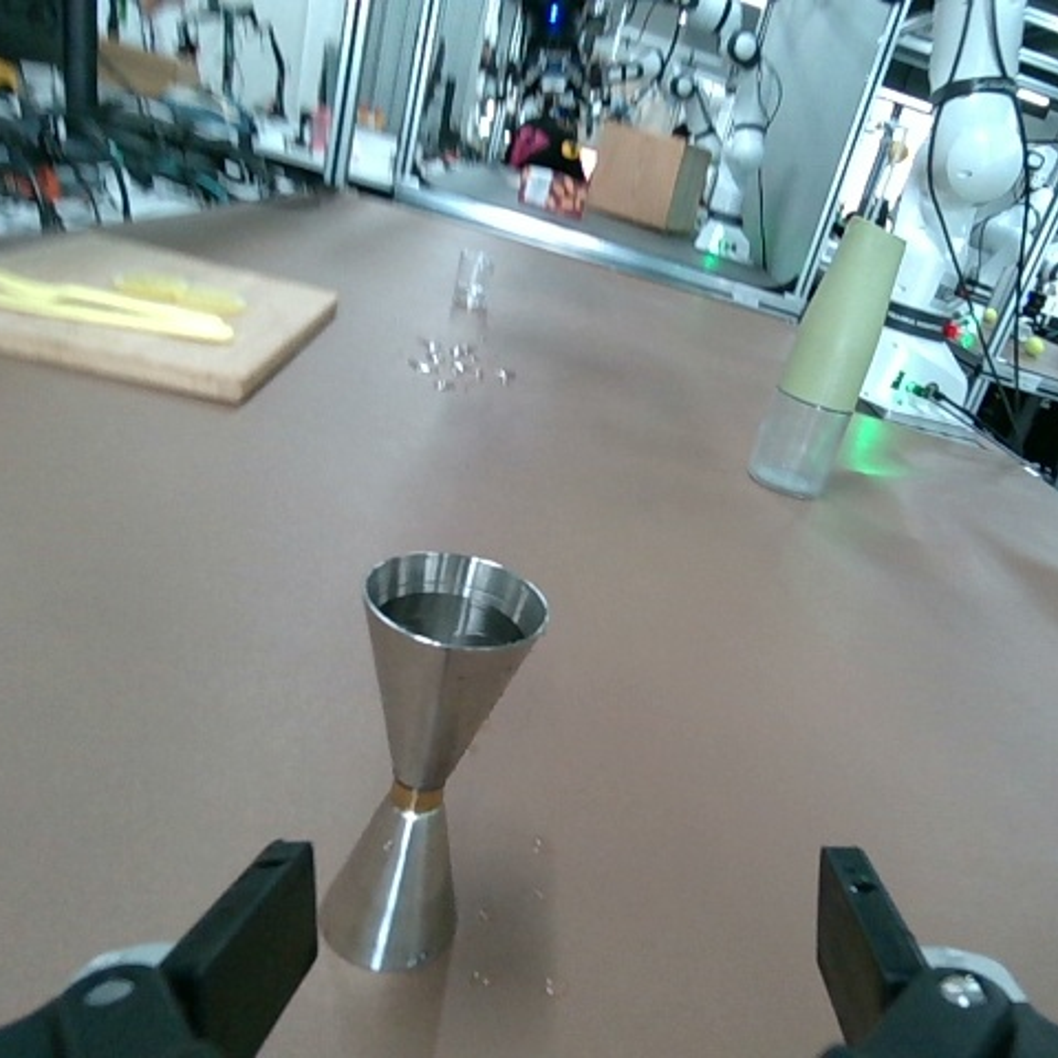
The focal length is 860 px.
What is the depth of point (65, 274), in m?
0.688
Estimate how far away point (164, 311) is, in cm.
65.2
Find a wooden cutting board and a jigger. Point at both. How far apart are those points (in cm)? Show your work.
Wooden cutting board: at (287, 314), depth ≈ 76.8 cm
Jigger: at (452, 618), depth ≈ 23.0 cm
Difference across the image ≈ 34.3 cm
Depth difference = 76.8 − 23.0 = 53.8 cm
Distance = √(difference across the image² + depth difference²) = √(34.3² + 53.8²) = 63.8 cm
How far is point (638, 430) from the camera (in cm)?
80.4
